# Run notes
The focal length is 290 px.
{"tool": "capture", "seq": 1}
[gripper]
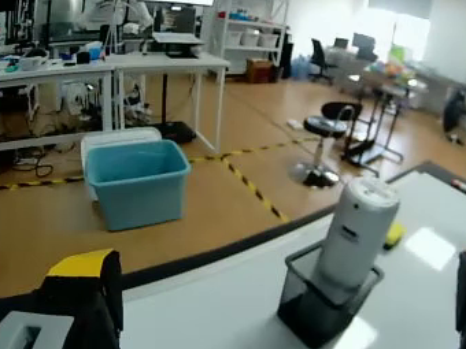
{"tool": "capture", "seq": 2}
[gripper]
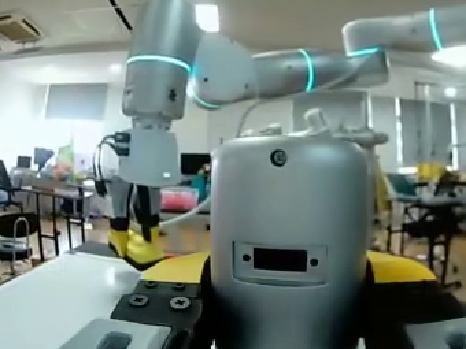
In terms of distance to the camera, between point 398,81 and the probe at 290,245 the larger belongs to point 398,81.
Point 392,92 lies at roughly 4.33m from the camera.
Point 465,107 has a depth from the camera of 3.90m.
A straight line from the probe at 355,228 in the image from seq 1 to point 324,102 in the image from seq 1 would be 4.10m long.
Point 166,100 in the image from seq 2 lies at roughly 0.39m from the camera.
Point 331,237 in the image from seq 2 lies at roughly 0.07m from the camera.
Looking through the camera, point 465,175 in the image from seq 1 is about 2.34m away.
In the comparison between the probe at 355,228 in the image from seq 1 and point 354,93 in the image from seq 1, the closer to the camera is the probe at 355,228 in the image from seq 1.
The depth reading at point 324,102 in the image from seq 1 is 3.97m.
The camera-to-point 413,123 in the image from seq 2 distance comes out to 4.15m.
